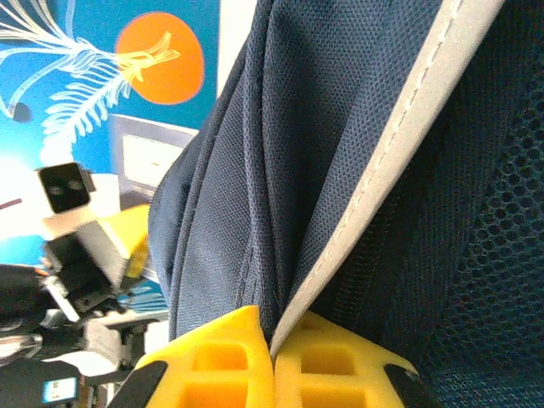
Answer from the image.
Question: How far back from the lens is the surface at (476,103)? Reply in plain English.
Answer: I'd say 2.9 inches.

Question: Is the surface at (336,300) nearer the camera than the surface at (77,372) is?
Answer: Yes.

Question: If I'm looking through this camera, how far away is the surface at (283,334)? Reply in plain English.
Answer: 2.9 inches or so.

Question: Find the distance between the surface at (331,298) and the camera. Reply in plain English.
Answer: Approximately 3.5 inches.

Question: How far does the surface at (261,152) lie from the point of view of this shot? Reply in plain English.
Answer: 3.2 inches.

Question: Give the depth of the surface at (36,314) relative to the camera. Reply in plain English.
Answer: The depth is 11.9 inches.

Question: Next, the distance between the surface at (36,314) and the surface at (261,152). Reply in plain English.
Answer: The distance is about 12.8 inches.

